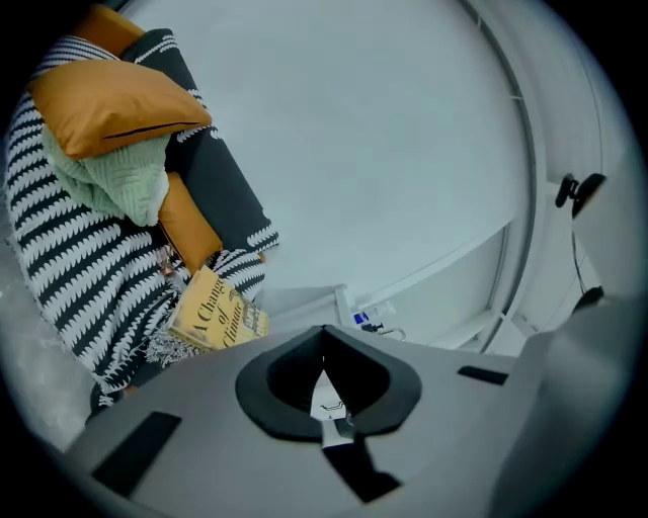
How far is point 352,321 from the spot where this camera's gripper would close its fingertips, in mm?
601

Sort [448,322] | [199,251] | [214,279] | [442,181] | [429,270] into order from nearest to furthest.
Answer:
1. [214,279]
2. [199,251]
3. [442,181]
4. [429,270]
5. [448,322]

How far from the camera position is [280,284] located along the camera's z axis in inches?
31.66

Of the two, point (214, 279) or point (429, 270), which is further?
point (429, 270)

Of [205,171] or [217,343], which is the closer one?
[217,343]

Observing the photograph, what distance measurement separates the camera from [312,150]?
1.780 feet

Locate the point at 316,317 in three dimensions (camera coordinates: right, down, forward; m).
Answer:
(-0.037, 0.322, 0.763)

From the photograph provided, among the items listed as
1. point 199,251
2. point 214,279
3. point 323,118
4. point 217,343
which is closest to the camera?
point 217,343

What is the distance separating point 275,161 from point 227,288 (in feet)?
1.678

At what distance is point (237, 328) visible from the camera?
301 mm

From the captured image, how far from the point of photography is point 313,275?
795 mm

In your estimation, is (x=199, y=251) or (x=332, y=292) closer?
(x=199, y=251)

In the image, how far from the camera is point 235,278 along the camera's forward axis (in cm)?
42.4

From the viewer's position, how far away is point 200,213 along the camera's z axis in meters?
0.455

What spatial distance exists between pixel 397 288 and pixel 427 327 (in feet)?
3.463

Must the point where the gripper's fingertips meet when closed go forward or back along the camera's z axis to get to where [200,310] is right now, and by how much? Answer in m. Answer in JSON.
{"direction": "forward", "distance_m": 0.127}

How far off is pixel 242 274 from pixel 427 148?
3.148ft

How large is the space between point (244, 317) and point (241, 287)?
112 millimetres

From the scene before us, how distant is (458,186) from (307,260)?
932 mm

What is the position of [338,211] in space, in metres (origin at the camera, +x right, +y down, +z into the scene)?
(0.067, -0.195, 0.662)

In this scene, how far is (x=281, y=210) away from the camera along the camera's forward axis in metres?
0.638

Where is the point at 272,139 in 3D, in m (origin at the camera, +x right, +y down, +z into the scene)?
(-0.201, -0.464, 0.505)

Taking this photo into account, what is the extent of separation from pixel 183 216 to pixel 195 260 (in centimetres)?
15.1

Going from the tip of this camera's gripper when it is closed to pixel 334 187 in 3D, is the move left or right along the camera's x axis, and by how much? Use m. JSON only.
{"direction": "right", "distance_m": 0.039}

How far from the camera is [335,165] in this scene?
577mm

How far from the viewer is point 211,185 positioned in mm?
470

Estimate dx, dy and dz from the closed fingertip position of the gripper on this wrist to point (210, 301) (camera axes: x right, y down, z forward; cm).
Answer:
(-24.1, 4.3, 15.6)
